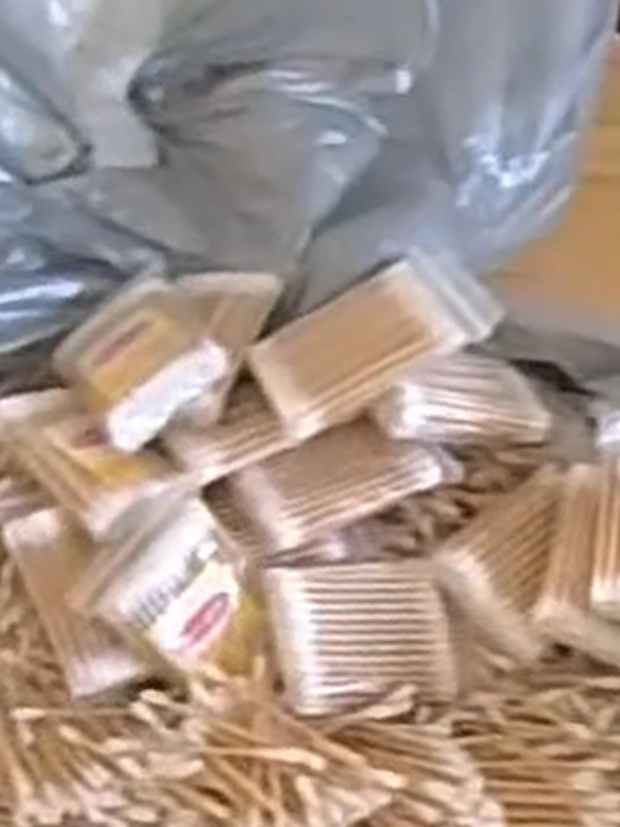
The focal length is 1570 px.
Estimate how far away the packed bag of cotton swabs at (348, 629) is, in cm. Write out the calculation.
Opposite edges: (270, 642), (453, 642)
Physical span ≈ 7.0 cm
Span in pixels = 453 - 270 = 183 px
Distance from the camera = focal length * physical span / span in pixels = 1570 * 7.0 / 183 = 60.1 cm
